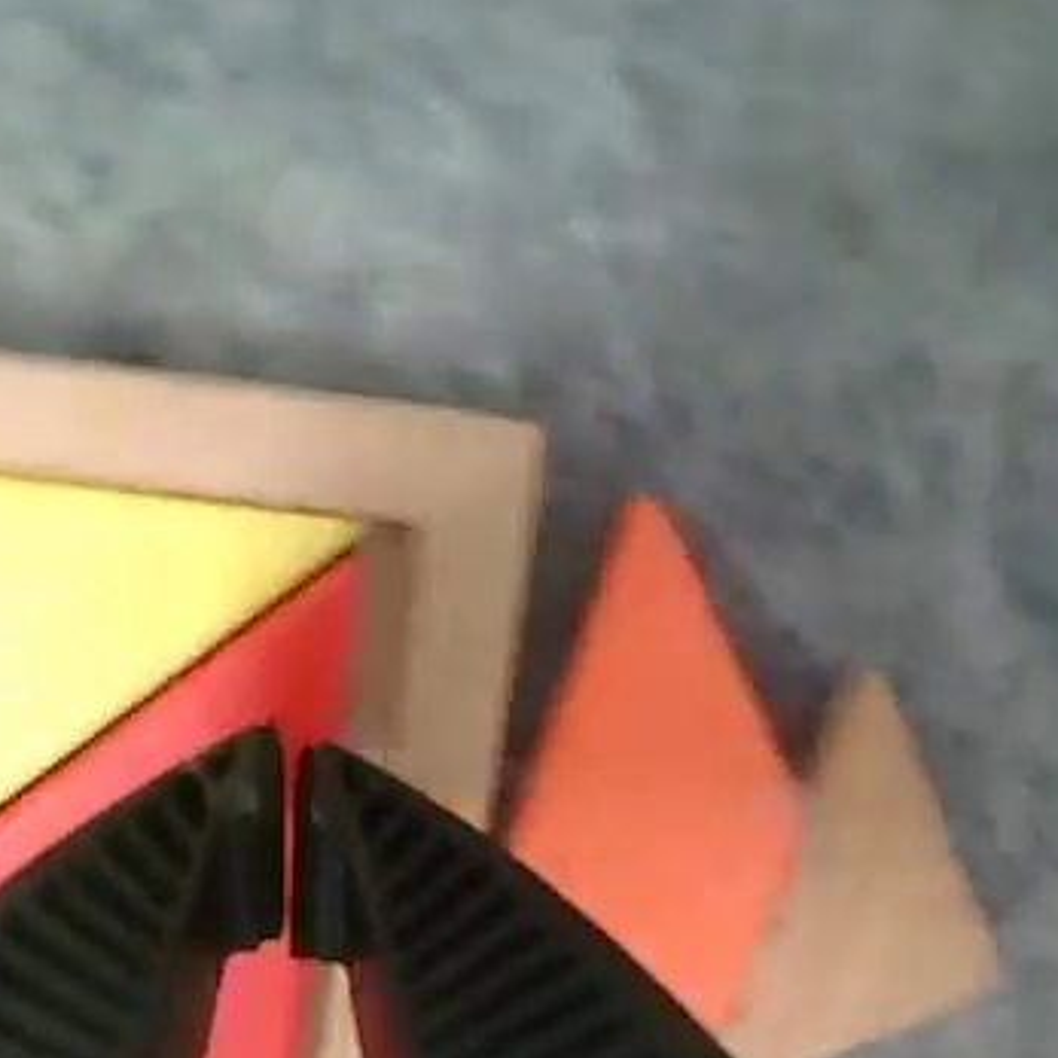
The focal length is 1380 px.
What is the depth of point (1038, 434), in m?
0.13
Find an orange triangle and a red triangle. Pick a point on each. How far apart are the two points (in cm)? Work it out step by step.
Orange triangle: pixel (657, 806), depth ~ 12.9 cm
Red triangle: pixel (278, 675), depth ~ 12.9 cm
Difference in the image plane ~ 3.7 cm
Depth difference = 12.9 - 12.9 = 0.0 cm
Distance = sqrt(difference in the image plane**2 + depth difference**2) = sqrt(3.7**2 + 0.0**2) = 3.7 cm
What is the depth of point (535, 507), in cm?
13.1
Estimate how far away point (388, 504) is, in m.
0.12
